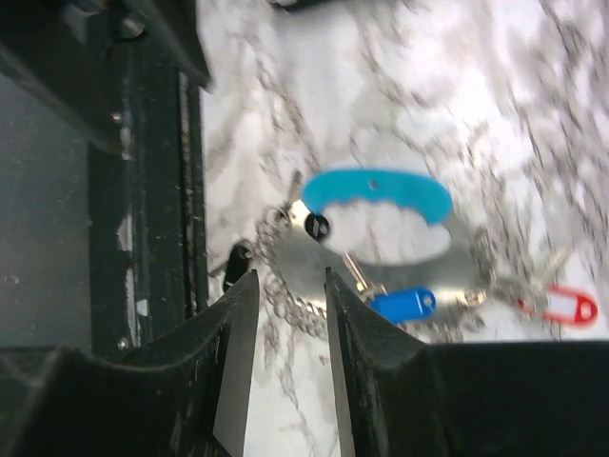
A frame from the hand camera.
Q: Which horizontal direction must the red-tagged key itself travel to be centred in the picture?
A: Left.
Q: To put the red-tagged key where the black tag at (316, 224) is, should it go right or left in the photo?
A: Left.
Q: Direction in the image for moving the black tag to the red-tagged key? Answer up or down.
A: Down.
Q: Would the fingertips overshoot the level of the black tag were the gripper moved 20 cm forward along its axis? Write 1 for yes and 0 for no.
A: 1
